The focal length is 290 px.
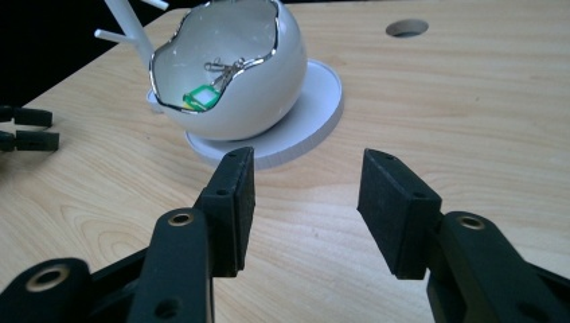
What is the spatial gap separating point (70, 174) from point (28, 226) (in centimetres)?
6.6

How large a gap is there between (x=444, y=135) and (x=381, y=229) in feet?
0.597

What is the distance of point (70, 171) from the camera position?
1.071 ft

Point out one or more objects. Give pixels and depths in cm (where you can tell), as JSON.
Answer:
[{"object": "bowl", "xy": [230, 74]}, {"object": "green tag", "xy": [200, 98], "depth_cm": 27.4}]

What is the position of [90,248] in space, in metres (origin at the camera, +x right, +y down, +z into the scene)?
(-0.163, 0.073, 0.244)

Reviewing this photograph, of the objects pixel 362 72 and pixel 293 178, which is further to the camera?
pixel 362 72

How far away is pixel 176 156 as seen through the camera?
29.9 centimetres

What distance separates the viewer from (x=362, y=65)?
0.330 m

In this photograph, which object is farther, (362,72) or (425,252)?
(362,72)

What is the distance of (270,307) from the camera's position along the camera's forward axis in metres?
0.178

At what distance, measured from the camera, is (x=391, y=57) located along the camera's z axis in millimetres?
328

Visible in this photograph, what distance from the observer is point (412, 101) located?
271 mm

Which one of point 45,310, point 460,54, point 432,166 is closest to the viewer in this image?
point 45,310

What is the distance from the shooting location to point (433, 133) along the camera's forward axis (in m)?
0.238

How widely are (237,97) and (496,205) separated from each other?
18.6 centimetres

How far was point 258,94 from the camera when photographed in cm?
21.0

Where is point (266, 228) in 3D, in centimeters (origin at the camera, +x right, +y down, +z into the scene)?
(-1.3, 4.9, 21.6)

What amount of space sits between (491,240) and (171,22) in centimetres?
68.4
